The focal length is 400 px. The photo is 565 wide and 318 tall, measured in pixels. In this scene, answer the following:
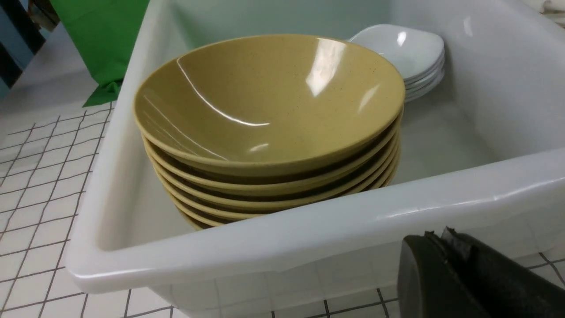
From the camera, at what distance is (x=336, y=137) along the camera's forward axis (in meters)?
0.371

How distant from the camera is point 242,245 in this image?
241 millimetres

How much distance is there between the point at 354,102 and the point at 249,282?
19.0 cm

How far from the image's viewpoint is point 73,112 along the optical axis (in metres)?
0.706

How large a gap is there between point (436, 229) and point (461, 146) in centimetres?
24.8

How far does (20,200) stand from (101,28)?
301mm

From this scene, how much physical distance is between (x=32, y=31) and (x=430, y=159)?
1.042 m

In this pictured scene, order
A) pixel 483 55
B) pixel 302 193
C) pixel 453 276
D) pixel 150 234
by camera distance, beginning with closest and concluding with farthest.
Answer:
pixel 453 276, pixel 302 193, pixel 150 234, pixel 483 55

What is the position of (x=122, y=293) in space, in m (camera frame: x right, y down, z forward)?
(-0.165, 0.132, 0.410)

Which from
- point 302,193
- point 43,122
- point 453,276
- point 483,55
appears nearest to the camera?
point 453,276

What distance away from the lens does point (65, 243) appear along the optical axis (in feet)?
1.574

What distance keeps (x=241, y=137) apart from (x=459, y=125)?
26.7 centimetres

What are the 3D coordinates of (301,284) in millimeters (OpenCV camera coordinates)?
(14, 96, 317)

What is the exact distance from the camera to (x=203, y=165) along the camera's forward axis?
26.8 cm

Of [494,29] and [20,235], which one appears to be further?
[20,235]

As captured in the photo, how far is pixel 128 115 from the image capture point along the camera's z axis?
371mm

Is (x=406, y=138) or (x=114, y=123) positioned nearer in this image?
(x=114, y=123)

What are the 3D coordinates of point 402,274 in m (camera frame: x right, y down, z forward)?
(0.035, 0.032, 0.118)

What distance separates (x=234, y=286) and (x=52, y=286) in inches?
10.10

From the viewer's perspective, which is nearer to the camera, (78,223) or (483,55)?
(78,223)

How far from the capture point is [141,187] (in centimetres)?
34.7

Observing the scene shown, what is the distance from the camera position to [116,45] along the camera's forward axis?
26.79 inches

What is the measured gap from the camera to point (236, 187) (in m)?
0.266
